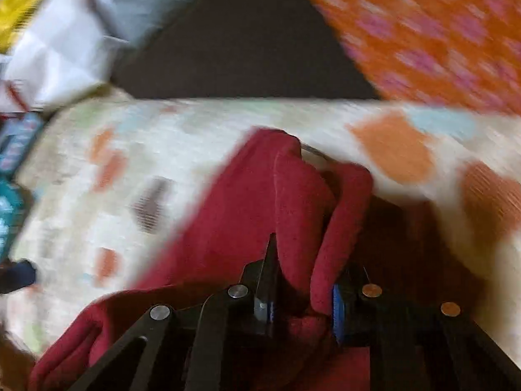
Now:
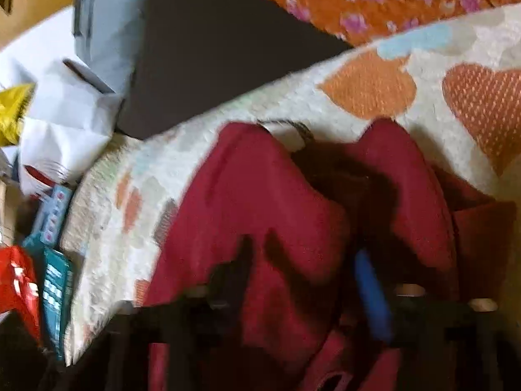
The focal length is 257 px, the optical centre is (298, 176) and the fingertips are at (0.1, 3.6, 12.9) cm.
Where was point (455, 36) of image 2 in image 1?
[476, 133]
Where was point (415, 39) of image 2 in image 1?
[444, 122]
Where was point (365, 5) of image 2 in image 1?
[412, 73]
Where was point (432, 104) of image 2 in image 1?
[442, 184]
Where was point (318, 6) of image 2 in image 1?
[371, 54]
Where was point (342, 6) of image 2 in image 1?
[392, 64]
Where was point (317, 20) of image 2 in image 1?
[364, 64]
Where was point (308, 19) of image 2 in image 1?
[355, 59]
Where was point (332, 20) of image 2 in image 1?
[378, 70]
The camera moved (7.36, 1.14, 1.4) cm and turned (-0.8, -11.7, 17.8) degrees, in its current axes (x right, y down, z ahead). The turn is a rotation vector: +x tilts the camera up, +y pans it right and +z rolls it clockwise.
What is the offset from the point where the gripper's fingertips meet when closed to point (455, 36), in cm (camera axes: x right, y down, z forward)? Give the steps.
Same point in image 1: (476, 133)
Lens distortion: significant, but it mostly cancels in the depth
With the camera's turn undone = (476, 133) rotated by (0.8, 11.7, -17.8) degrees = (539, 50)
Shift in x = 539 - 455 = 84 px
Pixels from centre = 539 - 298 = 241 px
Depth = (focal length * move right - pixels from centre * move ahead) / shift = (257 * 7.36 - 241 * 1.4) / 84 = (1891.52 - 337.4) / 84 = 1554.12 / 84 = 18.5 cm
Right of the camera: about 15.1 cm
Down from the camera: about -13.4 cm
Offset = (right, down, depth) - fingertips = (15.1, -13.4, 18.5) - (0.1, 3.6, 12.9) = (15.0, -17.0, 5.6) cm
Would closing now pinch that exact spot? no
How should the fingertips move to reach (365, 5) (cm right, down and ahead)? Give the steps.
Same point in image 1: (412, 73)
Lens distortion: significant, but it mostly cancels in the depth
With the camera's turn undone = (412, 73) rotated by (0.8, 11.7, -17.8) degrees = (438, 15)
Shift in x = 438 - 365 = 73 px
Pixels from centre = 438 - 298 = 140 px
Depth = (focal length * move right - pixels from centre * move ahead) / shift = (257 * 7.36 - 140 * 1.4) / 73 = (1891.52 - 196) / 73 = 1695.52 / 73 = 23.2 cm
Right of the camera: about 7.4 cm
Down from the camera: about -18.9 cm
Offset = (right, down, depth) - fingertips = (7.4, -18.9, 23.2) - (0.1, 3.6, 12.9) = (7.3, -22.5, 10.3) cm
Would closing now pinch that exact spot? no
